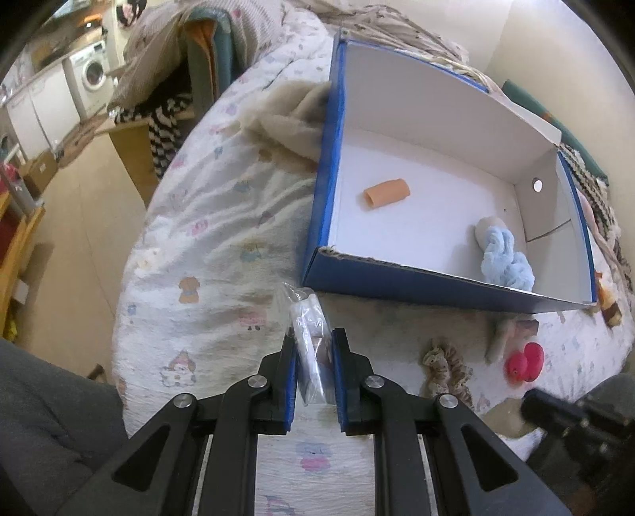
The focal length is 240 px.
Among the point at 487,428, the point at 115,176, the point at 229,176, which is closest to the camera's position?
the point at 487,428

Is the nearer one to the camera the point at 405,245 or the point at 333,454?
the point at 333,454

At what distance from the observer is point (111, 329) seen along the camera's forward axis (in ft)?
2.048

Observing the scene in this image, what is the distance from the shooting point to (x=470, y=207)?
271 mm

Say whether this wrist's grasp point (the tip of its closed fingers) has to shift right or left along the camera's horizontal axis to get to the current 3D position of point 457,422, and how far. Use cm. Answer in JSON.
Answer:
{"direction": "right", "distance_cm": 4.3}

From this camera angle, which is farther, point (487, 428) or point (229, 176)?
point (229, 176)

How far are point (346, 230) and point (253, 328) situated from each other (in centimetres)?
13.0

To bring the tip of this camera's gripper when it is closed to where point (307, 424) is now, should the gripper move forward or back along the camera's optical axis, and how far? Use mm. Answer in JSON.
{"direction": "forward", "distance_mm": 28}

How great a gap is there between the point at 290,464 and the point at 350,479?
4.9 centimetres

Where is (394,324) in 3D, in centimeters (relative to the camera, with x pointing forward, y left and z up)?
(21.4, -7.4, -5.0)

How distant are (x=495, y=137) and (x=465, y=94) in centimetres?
8.6

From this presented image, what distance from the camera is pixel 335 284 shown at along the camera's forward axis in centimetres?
17.8

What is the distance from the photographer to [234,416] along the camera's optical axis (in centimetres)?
6.2

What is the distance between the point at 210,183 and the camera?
249mm

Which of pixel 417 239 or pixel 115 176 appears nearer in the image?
pixel 417 239

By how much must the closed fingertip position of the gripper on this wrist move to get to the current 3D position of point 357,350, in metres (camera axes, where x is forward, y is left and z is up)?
(0.068, -0.037, -0.033)

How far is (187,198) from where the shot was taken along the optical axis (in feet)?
0.794

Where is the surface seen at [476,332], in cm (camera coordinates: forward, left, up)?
(22.1, -17.8, -6.8)

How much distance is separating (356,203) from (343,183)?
0.094 feet

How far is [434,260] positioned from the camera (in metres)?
0.242

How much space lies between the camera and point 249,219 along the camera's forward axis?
24.2 cm

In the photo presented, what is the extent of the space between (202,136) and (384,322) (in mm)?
323

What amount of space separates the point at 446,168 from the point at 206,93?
19.18 inches

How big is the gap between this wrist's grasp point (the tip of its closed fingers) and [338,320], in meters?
0.081

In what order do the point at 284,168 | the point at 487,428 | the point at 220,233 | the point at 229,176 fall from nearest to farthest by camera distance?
the point at 487,428
the point at 220,233
the point at 229,176
the point at 284,168

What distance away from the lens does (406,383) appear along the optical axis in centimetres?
18.9

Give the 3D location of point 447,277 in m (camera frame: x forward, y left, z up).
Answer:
(0.114, -0.069, -0.004)
